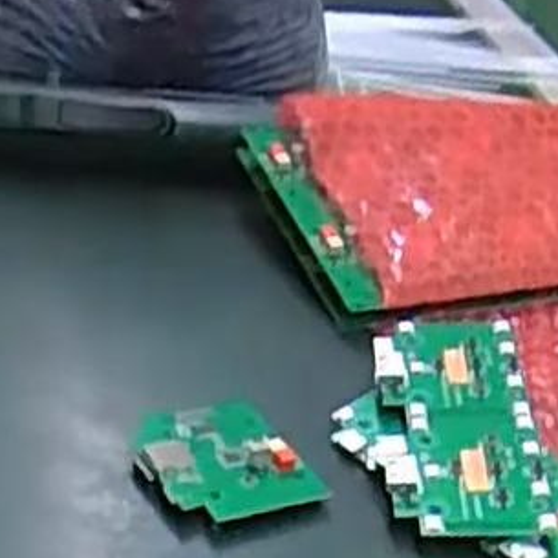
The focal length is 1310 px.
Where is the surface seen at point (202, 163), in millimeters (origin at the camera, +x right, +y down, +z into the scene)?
(-37, -55, 633)

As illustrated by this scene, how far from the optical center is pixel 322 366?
50.6 cm

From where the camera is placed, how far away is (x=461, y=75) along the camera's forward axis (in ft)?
2.743

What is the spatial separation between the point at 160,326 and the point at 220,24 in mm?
179

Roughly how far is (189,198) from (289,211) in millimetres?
67

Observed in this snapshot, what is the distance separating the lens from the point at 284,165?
0.584 metres

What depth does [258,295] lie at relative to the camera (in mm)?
558

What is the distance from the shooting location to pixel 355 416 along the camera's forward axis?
1.553 feet

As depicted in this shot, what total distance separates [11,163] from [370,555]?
28.5cm

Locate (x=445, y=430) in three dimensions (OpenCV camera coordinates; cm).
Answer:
(5.8, 5.3, 45.5)

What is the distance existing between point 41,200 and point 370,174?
151 mm

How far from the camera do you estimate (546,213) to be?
59.2 centimetres

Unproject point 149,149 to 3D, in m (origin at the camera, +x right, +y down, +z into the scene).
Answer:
(-0.062, -0.062, 0.626)

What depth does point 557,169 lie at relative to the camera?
2.050ft

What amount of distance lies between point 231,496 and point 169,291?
0.498 ft

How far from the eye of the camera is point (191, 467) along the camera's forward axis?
0.432 meters

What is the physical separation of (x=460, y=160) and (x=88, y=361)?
0.196 meters

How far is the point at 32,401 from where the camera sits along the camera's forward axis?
1.549 feet
